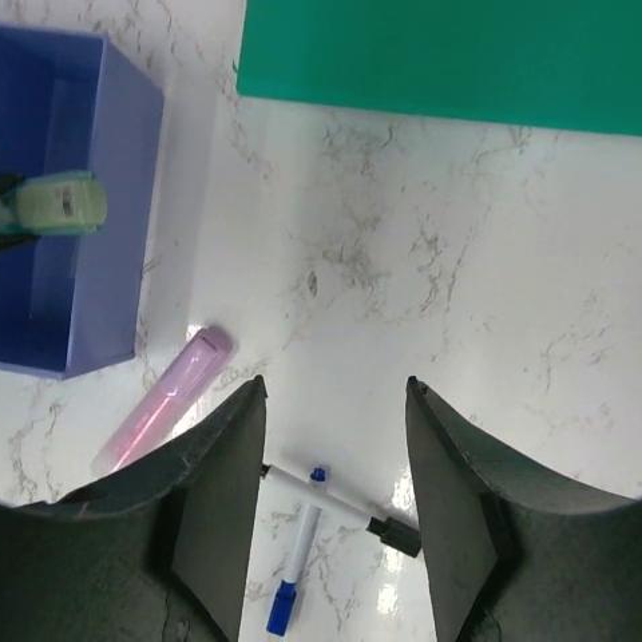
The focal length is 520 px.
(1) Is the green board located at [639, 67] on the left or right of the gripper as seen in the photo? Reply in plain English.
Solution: To bring the tool in line with the green board located at [639, 67], nudge it right.
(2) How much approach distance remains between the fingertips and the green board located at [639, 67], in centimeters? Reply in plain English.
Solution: Depth-wise, along the approach, the green board located at [639, 67] lies in front of the fingers by 17.0 cm.
